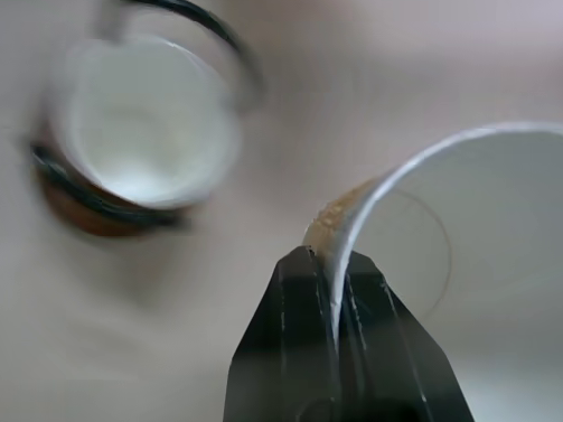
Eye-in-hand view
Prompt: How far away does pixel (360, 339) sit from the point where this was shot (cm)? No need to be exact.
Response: 6 centimeters

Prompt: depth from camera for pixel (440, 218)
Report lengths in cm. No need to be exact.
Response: 14 centimeters

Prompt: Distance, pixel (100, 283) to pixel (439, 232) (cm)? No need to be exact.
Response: 21 centimeters

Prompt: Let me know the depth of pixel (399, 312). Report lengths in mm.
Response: 67 millimeters

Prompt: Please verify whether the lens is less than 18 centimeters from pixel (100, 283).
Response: no

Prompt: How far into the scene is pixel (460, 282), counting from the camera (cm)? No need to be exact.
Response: 15 centimeters

